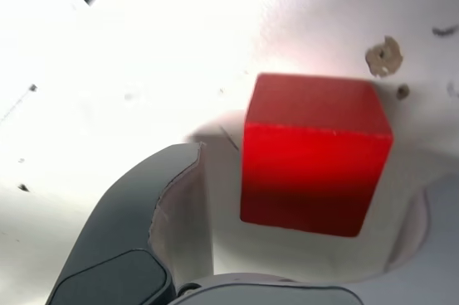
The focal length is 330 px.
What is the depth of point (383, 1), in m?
0.098
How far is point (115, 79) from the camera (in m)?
0.138
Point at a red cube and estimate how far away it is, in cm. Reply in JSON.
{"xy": [317, 138], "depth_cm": 8.9}
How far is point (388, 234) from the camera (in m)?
0.152
